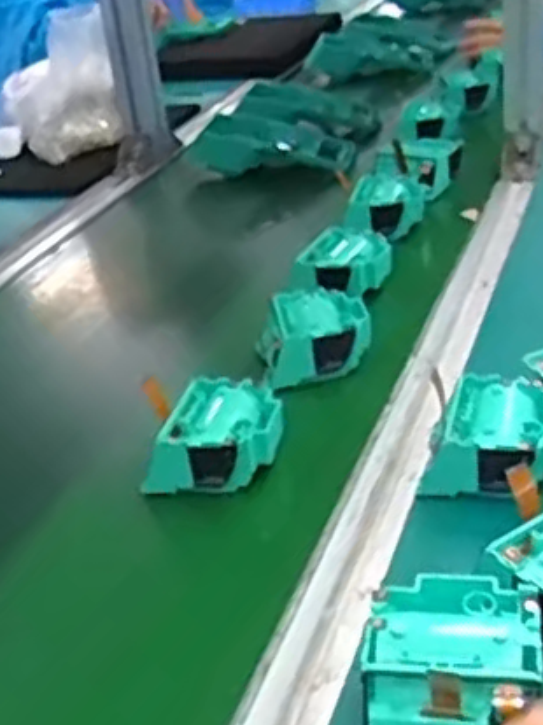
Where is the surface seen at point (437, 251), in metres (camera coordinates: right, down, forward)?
(0.160, -0.107, 0.979)

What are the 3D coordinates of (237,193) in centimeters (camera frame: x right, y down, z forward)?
(-3.8, -19.1, 115.0)

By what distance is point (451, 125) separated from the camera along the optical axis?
1.15 metres

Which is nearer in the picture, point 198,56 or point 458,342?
point 458,342

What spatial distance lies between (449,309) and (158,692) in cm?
40.2

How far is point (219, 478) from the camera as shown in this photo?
607mm

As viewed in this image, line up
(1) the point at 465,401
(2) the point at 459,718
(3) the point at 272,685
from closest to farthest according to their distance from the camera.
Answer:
(2) the point at 459,718
(3) the point at 272,685
(1) the point at 465,401

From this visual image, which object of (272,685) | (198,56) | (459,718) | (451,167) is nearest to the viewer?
(459,718)

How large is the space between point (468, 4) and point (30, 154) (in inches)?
41.96

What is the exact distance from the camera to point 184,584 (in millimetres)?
888

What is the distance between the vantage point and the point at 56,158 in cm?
123.3

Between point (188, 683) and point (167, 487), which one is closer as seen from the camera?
point (167, 487)

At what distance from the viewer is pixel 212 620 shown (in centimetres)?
88.3

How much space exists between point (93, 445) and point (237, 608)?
0.19 meters

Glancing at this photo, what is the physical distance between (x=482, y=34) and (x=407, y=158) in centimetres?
54.1

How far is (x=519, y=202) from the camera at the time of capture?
99.4 cm

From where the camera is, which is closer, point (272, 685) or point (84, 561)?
point (272, 685)

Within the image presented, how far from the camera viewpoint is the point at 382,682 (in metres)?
0.42

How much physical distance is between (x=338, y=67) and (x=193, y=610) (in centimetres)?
91.9

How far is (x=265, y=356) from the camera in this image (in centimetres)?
73.6

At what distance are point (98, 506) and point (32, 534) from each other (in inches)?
2.36

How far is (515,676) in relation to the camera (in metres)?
0.41

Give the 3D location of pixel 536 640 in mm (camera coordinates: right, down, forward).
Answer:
(112, 117, 429)
